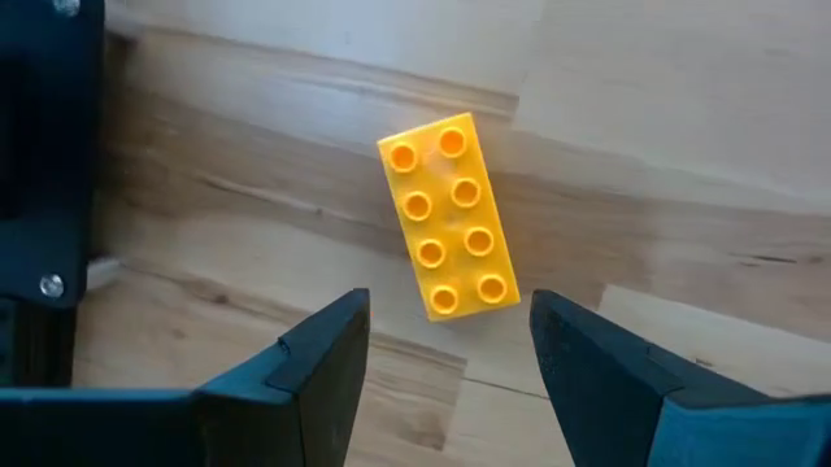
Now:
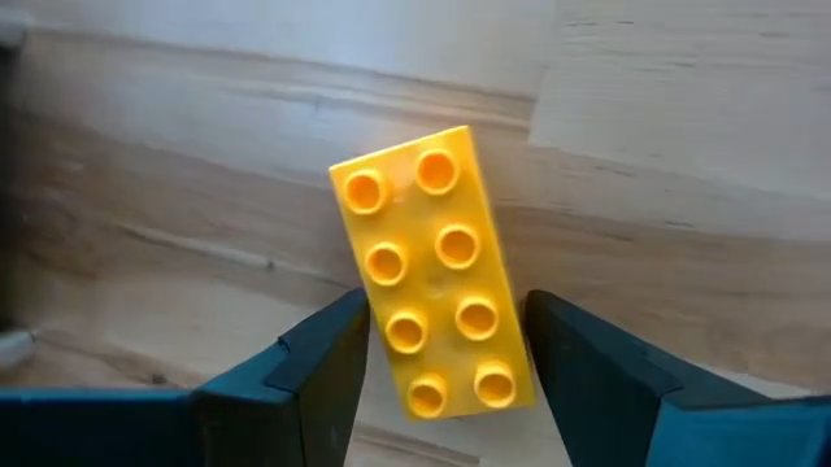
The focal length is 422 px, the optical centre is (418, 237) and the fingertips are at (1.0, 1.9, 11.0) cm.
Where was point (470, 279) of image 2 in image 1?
[474, 215]
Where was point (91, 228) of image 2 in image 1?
[179, 179]
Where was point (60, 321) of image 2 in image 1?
[143, 251]
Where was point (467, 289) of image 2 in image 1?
[472, 221]
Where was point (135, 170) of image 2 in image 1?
[219, 136]
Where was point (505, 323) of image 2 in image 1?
[498, 245]
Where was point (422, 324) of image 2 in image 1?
[442, 247]
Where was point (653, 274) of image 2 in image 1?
[593, 223]
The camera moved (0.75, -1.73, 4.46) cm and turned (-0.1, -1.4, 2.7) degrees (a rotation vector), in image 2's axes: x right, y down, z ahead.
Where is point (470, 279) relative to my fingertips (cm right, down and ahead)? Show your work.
Same point in image 1: (474, 215)
Lens distortion: small
Corrected for the turn = (474, 215) rotated by (0.1, 1.4, -2.7) degrees = (483, 211)
Shift in y = 211 - 279 = -68 px
Pixels from centre = 211 - 237 = -26 px
Depth = (focal length * move down - pixels from centre * move ahead) / shift = (422 * (-1.73) - (-26) * 4.46) / (-68) = (-730.06 - (-115.96)) / (-68) = -614.1 / (-68) = 9.0 cm
Right of the camera = (x - centre x) * depth / focal length = (470 - 418) * 9.0 / 422 = 1.1 cm
Down from the camera = (y - centre y) * depth / focal length = (279 - 237) * 9.0 / 422 = 0.9 cm
From the fingertips = (right, down, depth) - fingertips = (1.1, 0.9, 9.0) - (1.0, 1.9, 11.0) = (0.1, -1.0, -2.0) cm
If I closed now, would that point be between the fingertips? maybe
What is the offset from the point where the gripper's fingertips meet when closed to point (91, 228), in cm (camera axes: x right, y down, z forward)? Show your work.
Same point in image 1: (179, 179)
Lens distortion: small
Corrected for the turn = (179, 179) rotated by (0.1, 1.4, -2.7) degrees = (190, 190)
Shift in x = 190 - 91 = 99 px
Pixels from centre = 190 - 418 = -228 px
Depth = (focal length * move right - pixels from centre * move ahead) / shift = (422 * 0.75 - (-228) * 4.46) / 99 = (316.5 - (-1016.88)) / 99 = 1333.38 / 99 = 13.5 cm
Right of the camera = (x - centre x) * depth / focal length = (91 - 418) * 13.5 / 422 = -10.5 cm
Down from the camera = (y - centre y) * depth / focal length = (228 - 237) * 13.5 / 422 = -0.3 cm
From the fingertips = (right, down, depth) - fingertips = (-10.5, -0.3, 13.5) - (1.0, 1.9, 11.0) = (-11.5, -2.2, 2.5) cm
If I closed now, would that point be between the fingertips? no
